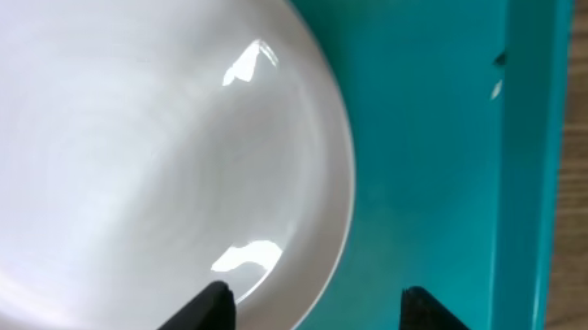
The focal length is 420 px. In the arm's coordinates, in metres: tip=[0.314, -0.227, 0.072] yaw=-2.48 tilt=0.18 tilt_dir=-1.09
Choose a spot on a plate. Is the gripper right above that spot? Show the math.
Plate: pixel (128, 170)
Where the gripper would land: (311, 188)
Offset right in the image ~ -0.070 m
Offset up in the image ~ 0.008 m
Image right, in the arm's axes = (cos(yaw), sin(yaw)) = (cos(-2.48), sin(-2.48)) = (-0.789, -0.614)
Image up, in the arm's axes = (-sin(yaw), cos(yaw)) = (0.614, -0.789)
Move = offset right * image right + offset up * image up = -0.070 * (-0.789, -0.614) + 0.008 * (0.614, -0.789) = (0.060, 0.037) m
New position = tip + move = (0.314, -0.227) + (0.060, 0.037) = (0.374, -0.190) m
Distance to move = sqrt(0.060**2 + 0.037**2) = 0.070 m
Lined up (within 0.02 m)? 0.070 >= 0.02, so no
